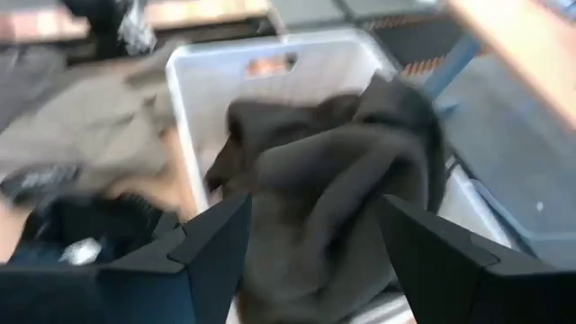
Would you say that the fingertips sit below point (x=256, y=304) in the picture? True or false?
false
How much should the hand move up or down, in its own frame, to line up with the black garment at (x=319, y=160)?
down: 3.5 cm
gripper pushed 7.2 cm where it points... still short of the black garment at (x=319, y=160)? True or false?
true
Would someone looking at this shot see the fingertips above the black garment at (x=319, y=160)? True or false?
false
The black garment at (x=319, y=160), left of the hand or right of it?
right
